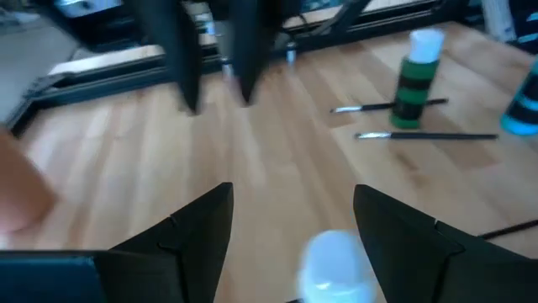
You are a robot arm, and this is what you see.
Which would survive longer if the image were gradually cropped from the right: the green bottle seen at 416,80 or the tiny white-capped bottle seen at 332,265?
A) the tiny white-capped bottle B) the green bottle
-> A
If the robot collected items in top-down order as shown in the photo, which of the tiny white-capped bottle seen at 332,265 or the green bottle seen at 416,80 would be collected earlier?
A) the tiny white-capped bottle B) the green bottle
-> B
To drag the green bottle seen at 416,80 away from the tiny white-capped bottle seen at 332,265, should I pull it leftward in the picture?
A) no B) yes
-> A
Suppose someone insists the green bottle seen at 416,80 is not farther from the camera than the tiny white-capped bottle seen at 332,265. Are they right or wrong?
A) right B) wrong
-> B
